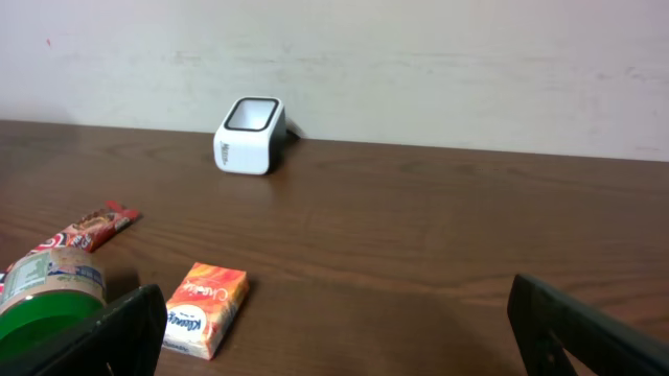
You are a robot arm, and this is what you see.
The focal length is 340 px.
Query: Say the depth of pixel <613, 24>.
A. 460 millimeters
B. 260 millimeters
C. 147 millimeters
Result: A.
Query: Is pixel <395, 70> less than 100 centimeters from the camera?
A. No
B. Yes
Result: B.
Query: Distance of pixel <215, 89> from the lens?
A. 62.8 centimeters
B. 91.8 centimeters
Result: A.
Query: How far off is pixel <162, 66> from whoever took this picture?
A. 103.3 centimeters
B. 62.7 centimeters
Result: B.
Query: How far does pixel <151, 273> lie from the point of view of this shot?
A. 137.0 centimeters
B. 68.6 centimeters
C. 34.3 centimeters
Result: C.
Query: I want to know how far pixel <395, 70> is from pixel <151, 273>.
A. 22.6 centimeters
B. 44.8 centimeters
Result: B.
